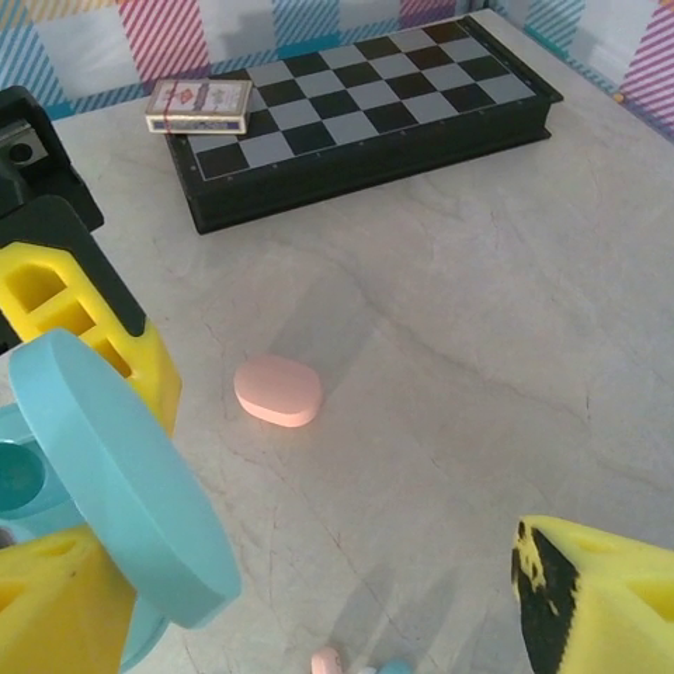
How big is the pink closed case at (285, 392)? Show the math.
Actual size ≈ 6.1 cm
Edges: (234, 376), (321, 404)
Size in the image = sqrt((321 - 234)^2 + (404 - 376)^2) = 91 px
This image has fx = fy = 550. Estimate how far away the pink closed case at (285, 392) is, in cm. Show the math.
Depth = focal length * actual size / size in the image = 550 * 6.1 / 91 = 36.9 cm
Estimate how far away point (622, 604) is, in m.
0.063
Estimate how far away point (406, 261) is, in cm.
45.4
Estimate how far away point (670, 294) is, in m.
0.423
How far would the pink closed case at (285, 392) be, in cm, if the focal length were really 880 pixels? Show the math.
Depth = focal length * actual size / size in the image = 880 * 6.1 / 91 = 59.0 cm
